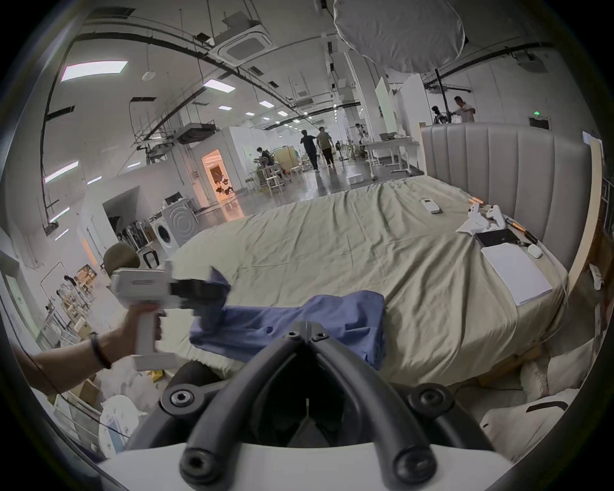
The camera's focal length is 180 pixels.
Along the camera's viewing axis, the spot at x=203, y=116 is 5358 millimeters out.
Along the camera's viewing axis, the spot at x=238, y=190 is 7067 millimeters out.
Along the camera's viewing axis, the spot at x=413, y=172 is 2971 millimeters out.
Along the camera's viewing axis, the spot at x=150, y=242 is 5272 millimeters out.
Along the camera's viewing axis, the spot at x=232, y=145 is 6178 millimeters out.
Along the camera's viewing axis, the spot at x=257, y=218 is 1210 millimeters out.
